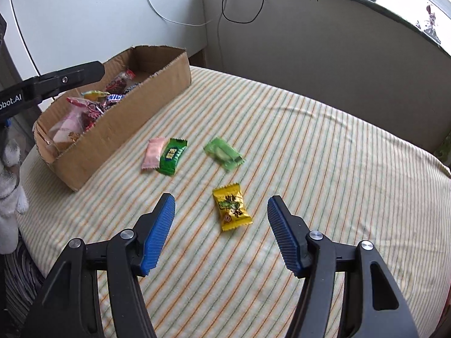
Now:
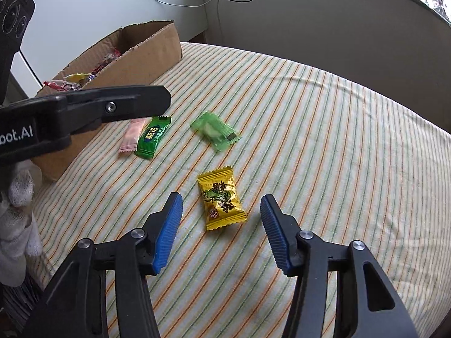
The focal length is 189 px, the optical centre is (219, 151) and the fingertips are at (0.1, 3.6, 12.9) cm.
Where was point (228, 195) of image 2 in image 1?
[237, 205]
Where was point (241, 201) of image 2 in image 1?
[247, 209]
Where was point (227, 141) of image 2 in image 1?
[234, 163]
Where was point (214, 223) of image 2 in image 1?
[228, 225]
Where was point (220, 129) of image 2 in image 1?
[229, 152]
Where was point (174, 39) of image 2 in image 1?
[186, 66]
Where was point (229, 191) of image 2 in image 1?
[238, 202]
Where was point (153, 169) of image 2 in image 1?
[175, 184]
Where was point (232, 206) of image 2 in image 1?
[241, 213]
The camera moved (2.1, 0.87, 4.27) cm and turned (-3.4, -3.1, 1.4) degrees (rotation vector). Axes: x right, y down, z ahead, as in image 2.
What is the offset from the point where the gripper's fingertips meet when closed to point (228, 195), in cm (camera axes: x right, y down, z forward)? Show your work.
In image 1: (237, 205)
Lens distortion: small
Corrected for the turn = (237, 205) rotated by (3.4, 3.1, -1.4) degrees = (248, 193)
Parallax in x = 248 - 228 = 20 px
Pixels from centre = 248 - 219 = 29 px
Depth = (focal length * move right - pixels from centre * move ahead) / parallax = (189 * 2.1 - 29 * 4.27) / 20 = (396.9 - 123.83) / 20 = 273.07 / 20 = 13.7 cm
Right of the camera = (x - centre x) * depth / focal length = (228 - 219) * 13.7 / 189 = 0.7 cm
Down from the camera = (y - centre y) * depth / focal length = (195 - 151) * 13.7 / 189 = 3.2 cm
From the fingertips = (right, down, depth) - fingertips = (0.7, 3.2, 13.7) - (0.1, 3.6, 12.9) = (0.6, -0.4, 0.8) cm
Would closing now pinch that exact spot? maybe
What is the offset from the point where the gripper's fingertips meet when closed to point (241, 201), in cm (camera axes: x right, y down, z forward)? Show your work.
In image 1: (247, 209)
Lens distortion: too large to triangulate
Depth by eye ≈ 13.1 cm
Right of the camera = (x - centre x) * depth / focal length = (241 - 219) * 13.1 / 189 = 1.5 cm
Down from the camera = (y - centre y) * depth / focal length = (201 - 151) * 13.1 / 189 = 3.5 cm
From the fingertips = (right, down, depth) - fingertips = (1.5, 3.5, 13.1) - (0.1, 3.6, 12.9) = (1.4, -0.1, 0.2) cm
Would closing now pinch that exact spot? yes
